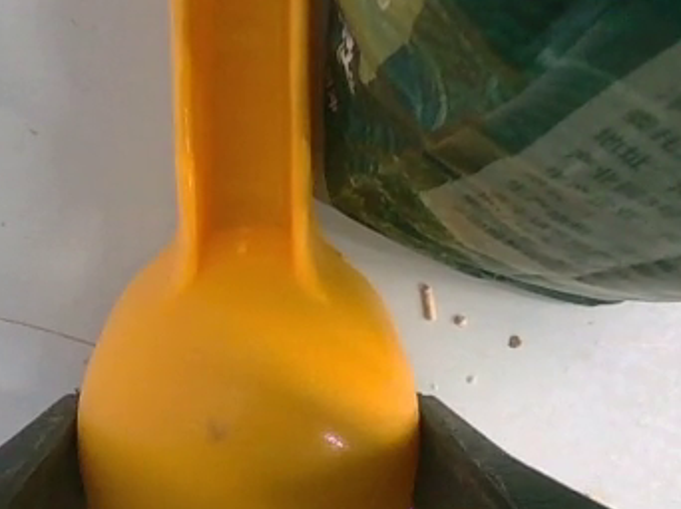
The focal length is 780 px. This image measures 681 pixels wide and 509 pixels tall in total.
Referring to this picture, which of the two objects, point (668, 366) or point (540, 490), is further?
point (668, 366)

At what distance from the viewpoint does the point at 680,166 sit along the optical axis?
0.065 meters

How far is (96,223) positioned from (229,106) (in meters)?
0.038

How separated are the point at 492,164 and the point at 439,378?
0.081 meters

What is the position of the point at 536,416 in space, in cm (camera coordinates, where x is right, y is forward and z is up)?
(3.9, 15.7, -3.2)

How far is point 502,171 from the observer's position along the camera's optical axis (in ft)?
0.262

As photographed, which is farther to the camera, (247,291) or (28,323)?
(28,323)

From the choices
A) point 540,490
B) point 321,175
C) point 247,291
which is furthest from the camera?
point 321,175

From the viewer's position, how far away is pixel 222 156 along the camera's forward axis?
125 mm

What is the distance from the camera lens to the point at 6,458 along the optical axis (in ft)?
0.344

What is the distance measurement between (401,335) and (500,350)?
20 millimetres

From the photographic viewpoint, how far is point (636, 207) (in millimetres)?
74

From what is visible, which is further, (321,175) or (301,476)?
(321,175)

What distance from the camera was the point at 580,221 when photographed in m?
0.083

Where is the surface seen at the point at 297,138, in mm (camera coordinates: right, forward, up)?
(-7, 125, 19)

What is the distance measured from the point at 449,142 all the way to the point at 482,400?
8.5 centimetres

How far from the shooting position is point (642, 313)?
156 millimetres

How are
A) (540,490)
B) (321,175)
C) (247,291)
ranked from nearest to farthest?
(540,490) → (247,291) → (321,175)

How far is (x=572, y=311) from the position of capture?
15.5 centimetres

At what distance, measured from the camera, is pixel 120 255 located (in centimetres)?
14.4

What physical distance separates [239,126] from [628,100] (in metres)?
0.075

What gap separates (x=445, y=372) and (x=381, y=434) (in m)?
0.037

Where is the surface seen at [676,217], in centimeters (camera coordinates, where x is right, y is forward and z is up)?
(3.0, 7.3, 0.3)
